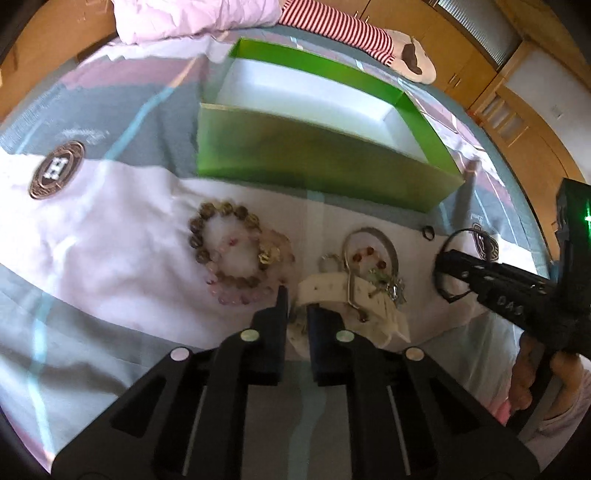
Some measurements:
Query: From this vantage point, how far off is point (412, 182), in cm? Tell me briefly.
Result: Point (412, 182) is at a depth of 20.4cm.
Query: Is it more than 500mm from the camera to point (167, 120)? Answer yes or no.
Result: No
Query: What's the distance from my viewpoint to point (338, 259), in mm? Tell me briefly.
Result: Point (338, 259) sits 185mm from the camera.
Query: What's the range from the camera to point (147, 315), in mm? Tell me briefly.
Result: Relative to the camera, point (147, 315) sits at a depth of 117mm.
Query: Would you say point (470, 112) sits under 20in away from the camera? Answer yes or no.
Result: No
